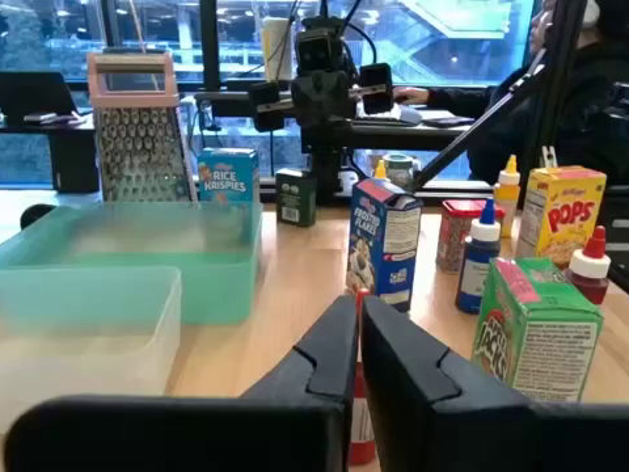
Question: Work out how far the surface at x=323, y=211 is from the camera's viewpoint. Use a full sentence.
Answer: The depth of the surface at x=323, y=211 is 72.3 cm.

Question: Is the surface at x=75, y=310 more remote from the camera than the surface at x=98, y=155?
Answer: nope

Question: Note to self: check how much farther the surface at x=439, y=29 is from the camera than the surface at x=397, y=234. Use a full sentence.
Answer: The distance from the camera to the surface at x=439, y=29 exceeds that to the surface at x=397, y=234 by 239.3 cm.

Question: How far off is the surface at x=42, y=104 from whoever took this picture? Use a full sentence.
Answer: From the lens, the surface at x=42, y=104 is about 206.3 cm away.

